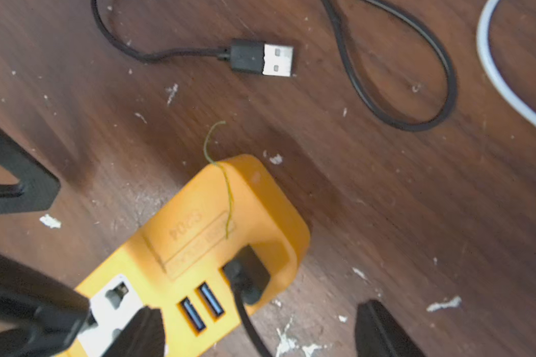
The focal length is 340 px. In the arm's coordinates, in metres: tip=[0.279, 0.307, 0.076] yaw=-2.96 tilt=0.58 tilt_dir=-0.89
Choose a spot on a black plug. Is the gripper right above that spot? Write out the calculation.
Black plug: pixel (246, 275)
Spot straight below the gripper: (263, 292)
Offset right in the picture ≈ -0.005 m
Offset up in the picture ≈ 0.005 m
Picture right, in the arm's axes = (cos(yaw), sin(yaw)) = (cos(-2.96), sin(-2.96)) = (-0.984, -0.181)
Picture up, in the arm's axes = (-sin(yaw), cos(yaw)) = (0.181, -0.984)
Move = offset right × picture right + offset up × picture up = -0.005 × (-0.984, -0.181) + 0.005 × (0.181, -0.984) = (0.006, -0.004) m
New position = tip + move = (0.279, 0.307) + (0.006, -0.004) = (0.285, 0.303) m
Distance to move = √(0.006² + (-0.004)²) = 0.007 m
Lined up (within 0.02 m)? 0.007 < 0.02, so yes
